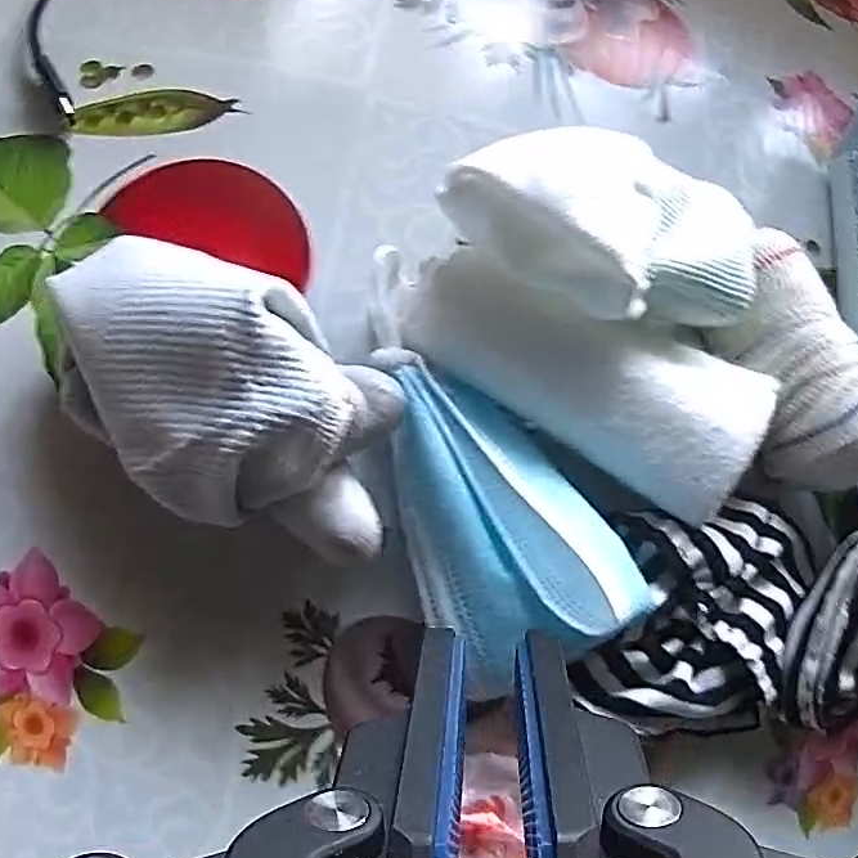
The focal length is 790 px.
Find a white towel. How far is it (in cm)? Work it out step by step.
Location: (668, 417)
Endpoints: (379, 287), (751, 461)
Span in pixels = √((751 − 379)² + (461 − 287)²) = 411 px
Physical span ≈ 11.2 cm
Depth = focal length × physical span ÷ span in pixels = 790 × 11.2 ÷ 411 = 21.5 cm
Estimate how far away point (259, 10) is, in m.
0.236
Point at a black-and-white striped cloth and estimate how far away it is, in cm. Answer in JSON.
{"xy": [696, 666], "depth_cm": 21.0}
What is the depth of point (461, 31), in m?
0.257
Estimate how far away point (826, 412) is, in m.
0.211
